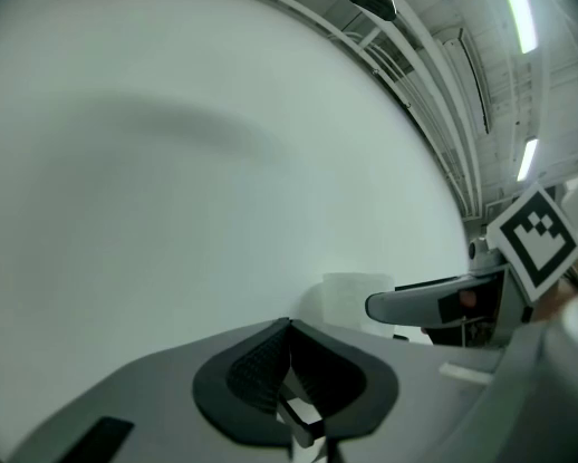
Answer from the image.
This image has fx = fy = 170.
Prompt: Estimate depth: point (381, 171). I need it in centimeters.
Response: Approx. 43.7 cm

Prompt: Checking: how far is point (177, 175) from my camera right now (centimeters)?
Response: Approx. 16.1 cm

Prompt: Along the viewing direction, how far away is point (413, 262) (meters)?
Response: Approx. 0.460 m

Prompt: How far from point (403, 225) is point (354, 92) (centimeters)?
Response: Approx. 51.9 cm

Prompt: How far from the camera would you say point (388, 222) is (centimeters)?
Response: Approx. 39.8 cm

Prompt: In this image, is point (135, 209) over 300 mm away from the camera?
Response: No

